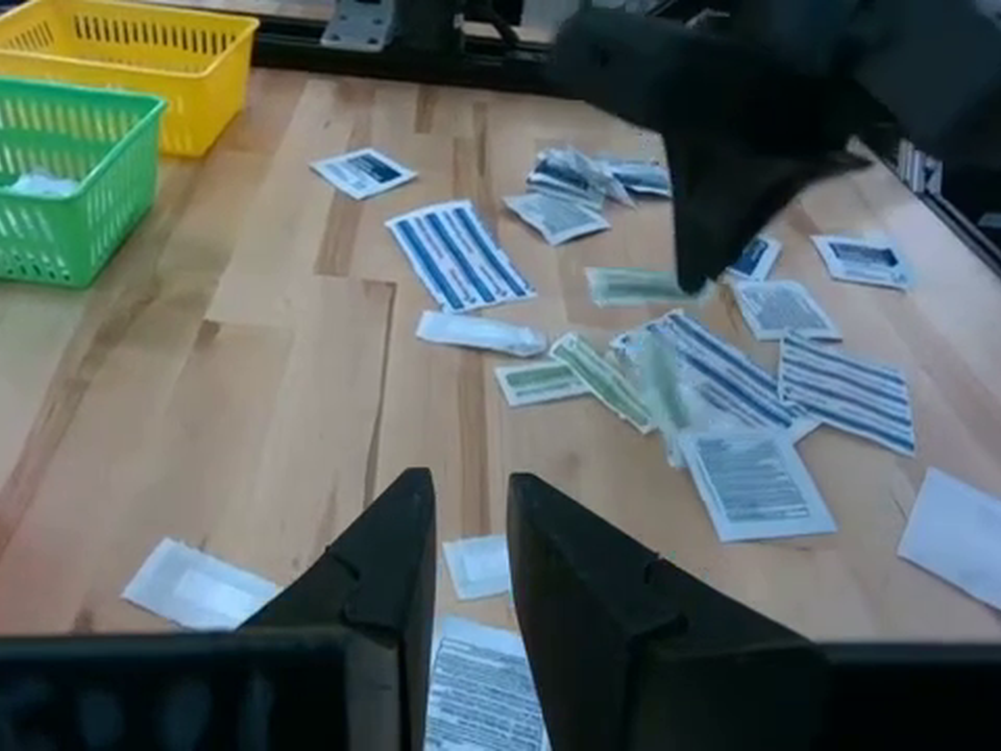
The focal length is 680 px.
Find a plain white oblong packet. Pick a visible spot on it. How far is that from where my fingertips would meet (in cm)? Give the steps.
Where the fingertips would meet: at (477, 499), depth: about 11.0 cm
Plain white oblong packet: at (443, 326), depth: about 32.4 cm
Forward = object depth - fingertip depth = 32.4 - 11.0 = 21.4 cm
Right of the fingertips: about 0.4 cm
Down from the fingertips: about -4.5 cm
Straight-line distance = sqrt(forward^2 + right^2 + down^2) = sqrt(21.4^2 + 0.4^2 + (-4.5)^2) = 21.9 cm
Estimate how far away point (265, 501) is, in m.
0.24
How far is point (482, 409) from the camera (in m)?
0.29
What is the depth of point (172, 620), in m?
0.21
